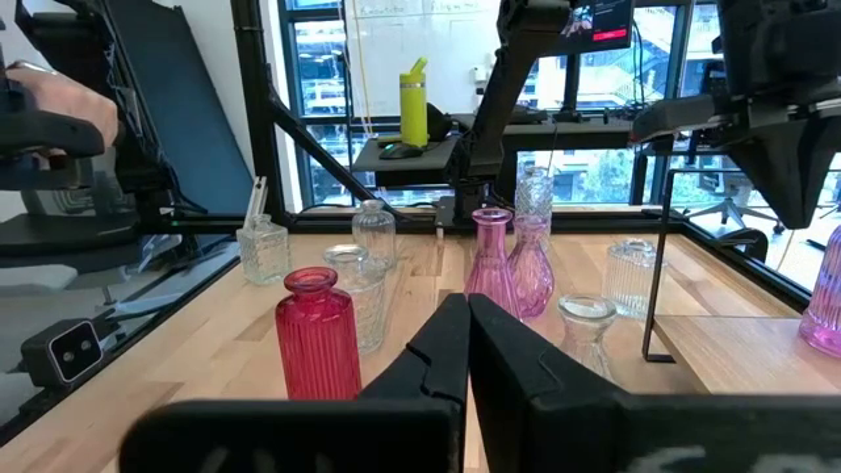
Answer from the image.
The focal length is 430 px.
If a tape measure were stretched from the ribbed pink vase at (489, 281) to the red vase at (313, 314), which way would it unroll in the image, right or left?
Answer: Left.
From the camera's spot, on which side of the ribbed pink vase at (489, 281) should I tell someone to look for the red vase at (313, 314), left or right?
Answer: Left.
